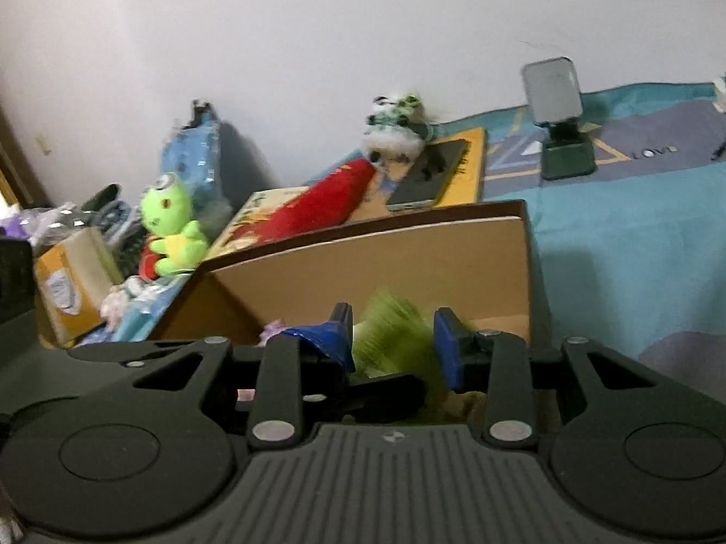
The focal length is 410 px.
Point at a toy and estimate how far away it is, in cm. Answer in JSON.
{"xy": [396, 135], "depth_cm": 61.0}
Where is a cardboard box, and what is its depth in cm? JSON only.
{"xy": [466, 259], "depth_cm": 30.5}
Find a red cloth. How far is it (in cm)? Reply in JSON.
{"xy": [330, 201], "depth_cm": 56.6}
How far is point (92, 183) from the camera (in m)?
1.14
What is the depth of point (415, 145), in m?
0.62
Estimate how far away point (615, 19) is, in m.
0.46
